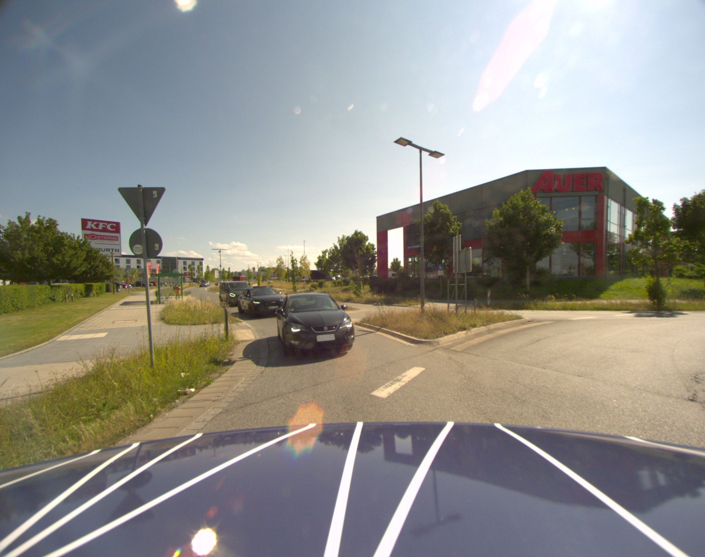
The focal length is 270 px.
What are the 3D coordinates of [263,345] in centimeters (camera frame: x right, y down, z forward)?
(-274, 208, 832)

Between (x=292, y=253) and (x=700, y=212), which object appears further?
(x=292, y=253)

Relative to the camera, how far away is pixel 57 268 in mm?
21029

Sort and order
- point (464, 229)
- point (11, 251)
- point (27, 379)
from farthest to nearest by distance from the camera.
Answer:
point (464, 229) > point (11, 251) > point (27, 379)

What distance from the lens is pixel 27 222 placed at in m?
20.1

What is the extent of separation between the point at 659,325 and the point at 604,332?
116 inches

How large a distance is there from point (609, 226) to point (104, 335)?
38144 millimetres

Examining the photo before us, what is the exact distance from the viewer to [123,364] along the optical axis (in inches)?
222

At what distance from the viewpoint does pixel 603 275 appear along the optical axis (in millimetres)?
25405

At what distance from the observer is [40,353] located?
751cm

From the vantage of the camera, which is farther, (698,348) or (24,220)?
(24,220)

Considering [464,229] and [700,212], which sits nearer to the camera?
[700,212]

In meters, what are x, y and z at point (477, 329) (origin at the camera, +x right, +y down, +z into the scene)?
(4.08, 1.67, 8.55)

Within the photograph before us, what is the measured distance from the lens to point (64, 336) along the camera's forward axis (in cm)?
962

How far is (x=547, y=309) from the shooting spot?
14486 millimetres

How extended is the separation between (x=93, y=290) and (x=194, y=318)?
27507 millimetres

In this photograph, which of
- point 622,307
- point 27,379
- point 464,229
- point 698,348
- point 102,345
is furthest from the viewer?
point 464,229

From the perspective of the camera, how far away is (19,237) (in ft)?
64.2

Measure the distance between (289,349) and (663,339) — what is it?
981 cm

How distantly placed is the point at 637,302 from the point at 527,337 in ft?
42.8

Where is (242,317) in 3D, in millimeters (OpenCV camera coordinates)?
(-6402, 2315, 15795)

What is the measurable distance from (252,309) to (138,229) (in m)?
9.59

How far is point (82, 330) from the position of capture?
1100 cm
